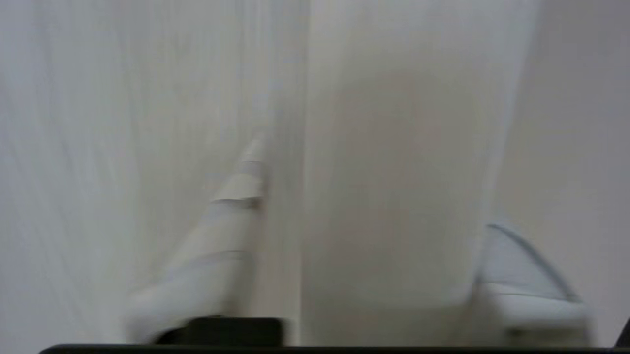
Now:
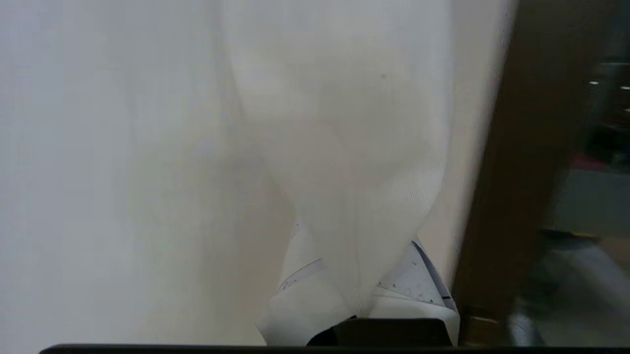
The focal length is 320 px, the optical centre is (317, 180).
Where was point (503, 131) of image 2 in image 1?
out of view
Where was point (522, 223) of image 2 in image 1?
out of view
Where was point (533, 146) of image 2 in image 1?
out of view
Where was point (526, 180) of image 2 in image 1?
out of view
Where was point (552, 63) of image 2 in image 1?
out of view
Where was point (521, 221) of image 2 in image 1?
out of view
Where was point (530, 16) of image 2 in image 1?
out of view
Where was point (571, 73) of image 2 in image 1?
out of view
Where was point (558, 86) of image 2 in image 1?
out of view
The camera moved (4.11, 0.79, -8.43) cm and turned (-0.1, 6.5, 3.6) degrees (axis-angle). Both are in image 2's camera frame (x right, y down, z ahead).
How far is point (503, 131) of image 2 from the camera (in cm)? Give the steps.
Same point in image 1: out of view, so can't triangulate
Depth ≈ 30.9 cm
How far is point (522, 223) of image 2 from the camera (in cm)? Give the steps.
Same point in image 1: out of view, so can't triangulate
Depth ≈ 33.8 cm
